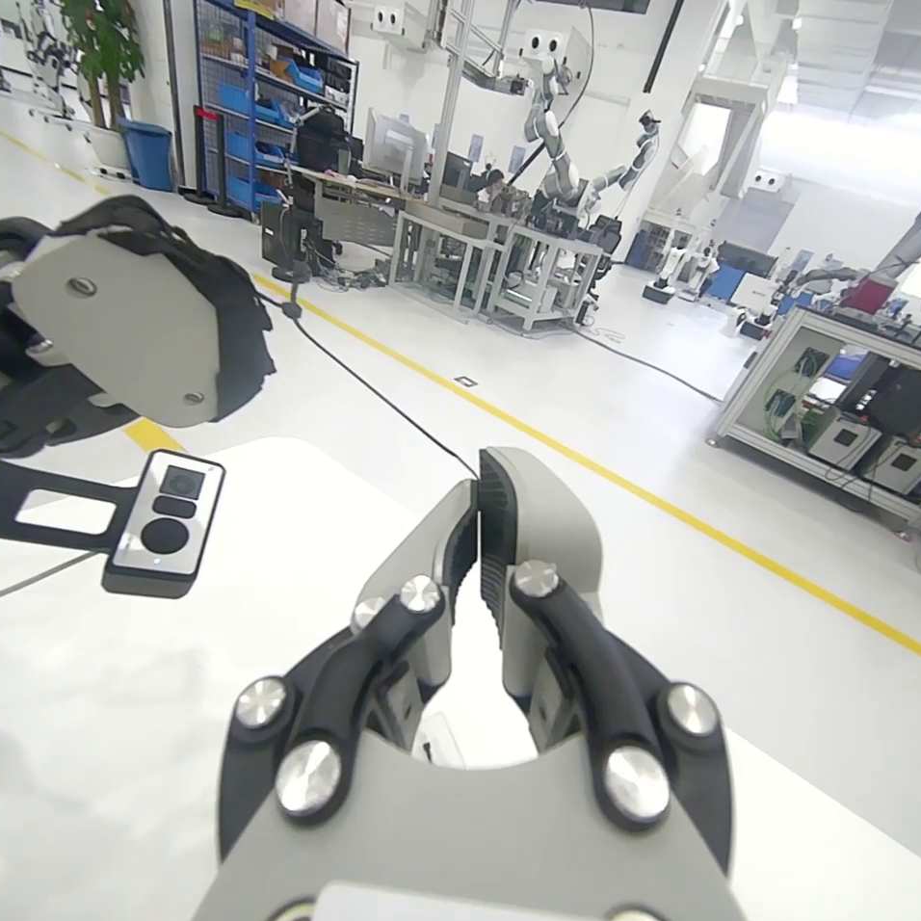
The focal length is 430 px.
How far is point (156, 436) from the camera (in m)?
1.552
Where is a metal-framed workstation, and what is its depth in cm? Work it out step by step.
Pixel: (839, 443)
Opposite edges: (855, 496), (917, 347)
Span in the image = √((917 - 855)² + (496 - 347)²) = 161 px
True span ≈ 86.3 cm
Depth = focal length × true span / span in the image = 430 × 86.3 / 161 = 230.5 cm
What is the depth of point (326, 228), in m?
3.558
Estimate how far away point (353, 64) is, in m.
4.186
